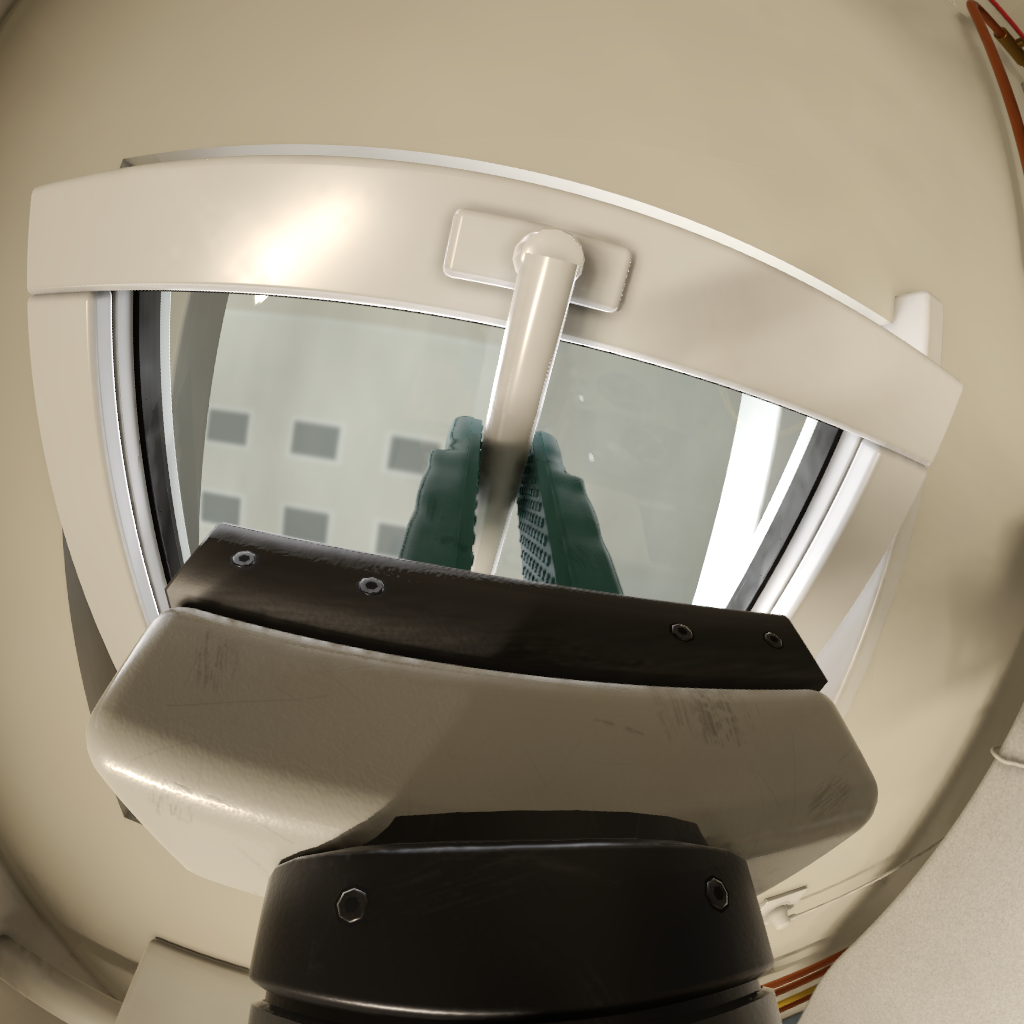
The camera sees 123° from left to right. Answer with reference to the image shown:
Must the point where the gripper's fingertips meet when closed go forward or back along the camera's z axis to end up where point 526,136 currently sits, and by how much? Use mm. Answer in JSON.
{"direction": "forward", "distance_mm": 55}

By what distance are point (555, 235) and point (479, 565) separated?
0.12 m

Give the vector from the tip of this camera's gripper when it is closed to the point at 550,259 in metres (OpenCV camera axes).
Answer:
(0.016, -0.050, -0.059)

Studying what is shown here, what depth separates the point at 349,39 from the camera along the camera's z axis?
20.5 centimetres

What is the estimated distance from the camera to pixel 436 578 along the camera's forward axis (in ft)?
0.24

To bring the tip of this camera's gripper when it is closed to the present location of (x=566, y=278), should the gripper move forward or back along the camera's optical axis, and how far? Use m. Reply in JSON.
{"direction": "back", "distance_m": 0.055}

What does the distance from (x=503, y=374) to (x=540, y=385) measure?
0.040 feet

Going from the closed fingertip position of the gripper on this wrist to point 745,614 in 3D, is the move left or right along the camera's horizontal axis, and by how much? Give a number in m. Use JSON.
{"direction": "right", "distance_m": 0.050}

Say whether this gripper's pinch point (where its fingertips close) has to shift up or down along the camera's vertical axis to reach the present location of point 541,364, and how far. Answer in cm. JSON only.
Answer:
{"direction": "up", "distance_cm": 2.2}

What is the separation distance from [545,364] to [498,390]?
1.7cm

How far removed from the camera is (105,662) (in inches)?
12.29

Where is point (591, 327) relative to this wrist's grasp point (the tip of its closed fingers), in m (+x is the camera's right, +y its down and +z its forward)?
(0.037, -0.052, -0.001)

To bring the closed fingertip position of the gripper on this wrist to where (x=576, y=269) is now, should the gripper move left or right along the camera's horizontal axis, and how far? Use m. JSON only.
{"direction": "right", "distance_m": 0.024}

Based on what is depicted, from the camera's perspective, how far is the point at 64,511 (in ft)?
0.69

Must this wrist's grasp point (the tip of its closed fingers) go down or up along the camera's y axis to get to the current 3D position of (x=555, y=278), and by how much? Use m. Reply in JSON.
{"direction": "up", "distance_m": 0.045}

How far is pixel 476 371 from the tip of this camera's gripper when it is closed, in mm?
1868

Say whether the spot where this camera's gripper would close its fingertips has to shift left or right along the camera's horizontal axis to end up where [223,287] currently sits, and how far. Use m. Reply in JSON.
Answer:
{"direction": "left", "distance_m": 0.119}

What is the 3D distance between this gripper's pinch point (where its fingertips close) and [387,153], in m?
0.23

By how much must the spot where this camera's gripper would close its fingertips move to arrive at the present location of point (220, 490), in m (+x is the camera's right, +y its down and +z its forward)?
(-1.338, -0.076, 1.733)

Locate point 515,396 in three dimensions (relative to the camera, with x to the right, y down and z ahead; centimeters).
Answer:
(0.1, -3.6, 14.6)
